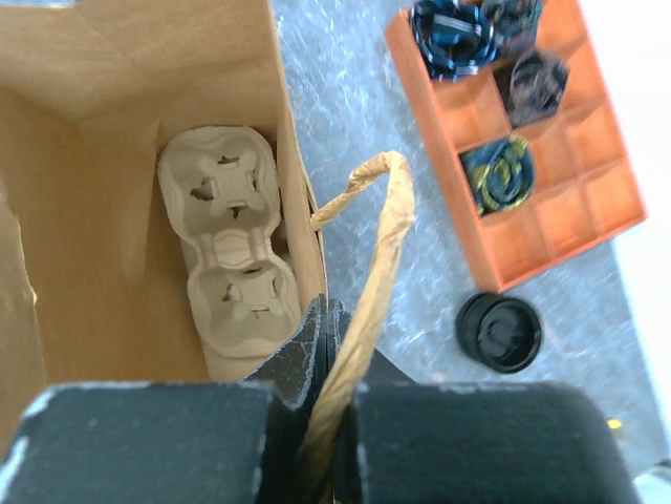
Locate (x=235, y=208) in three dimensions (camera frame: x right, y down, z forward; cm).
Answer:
(-7.5, -3.4, 31.3)

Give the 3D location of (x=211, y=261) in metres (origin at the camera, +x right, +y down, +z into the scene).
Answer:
(-0.094, 0.007, 0.315)

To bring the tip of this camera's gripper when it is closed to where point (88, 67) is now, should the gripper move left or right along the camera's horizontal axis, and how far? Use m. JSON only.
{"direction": "left", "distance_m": 0.117}

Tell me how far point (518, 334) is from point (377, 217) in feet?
0.719

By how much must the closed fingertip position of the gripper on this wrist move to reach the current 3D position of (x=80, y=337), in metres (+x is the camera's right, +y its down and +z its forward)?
(-0.116, 0.019, 0.040)

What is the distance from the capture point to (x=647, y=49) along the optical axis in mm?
496

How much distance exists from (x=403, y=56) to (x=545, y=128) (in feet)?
0.707

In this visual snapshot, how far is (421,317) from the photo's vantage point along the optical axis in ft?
1.666

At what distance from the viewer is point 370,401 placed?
3.6cm

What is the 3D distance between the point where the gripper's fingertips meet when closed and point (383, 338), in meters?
0.358

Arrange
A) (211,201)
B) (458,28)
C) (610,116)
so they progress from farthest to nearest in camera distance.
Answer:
(610,116) → (458,28) → (211,201)

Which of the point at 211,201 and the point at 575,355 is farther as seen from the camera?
the point at 575,355

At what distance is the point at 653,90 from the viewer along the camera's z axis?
1.654ft

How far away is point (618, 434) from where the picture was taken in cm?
58.9

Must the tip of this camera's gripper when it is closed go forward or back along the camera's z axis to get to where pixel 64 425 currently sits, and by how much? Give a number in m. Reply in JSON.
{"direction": "back", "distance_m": 0.116}

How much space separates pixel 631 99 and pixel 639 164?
8.6 cm

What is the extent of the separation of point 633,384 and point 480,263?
1.106ft

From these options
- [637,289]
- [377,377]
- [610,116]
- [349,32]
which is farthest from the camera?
[637,289]

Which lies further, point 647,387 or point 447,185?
point 647,387

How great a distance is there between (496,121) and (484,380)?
0.330 metres

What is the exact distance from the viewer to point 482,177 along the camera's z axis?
0.470 m

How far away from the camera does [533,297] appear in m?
0.555

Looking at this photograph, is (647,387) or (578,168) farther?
(647,387)

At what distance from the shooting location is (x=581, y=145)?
1.909ft

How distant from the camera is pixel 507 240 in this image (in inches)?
21.34

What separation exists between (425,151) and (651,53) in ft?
0.969

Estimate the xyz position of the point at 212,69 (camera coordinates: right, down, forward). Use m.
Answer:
(-0.067, -0.101, 0.226)
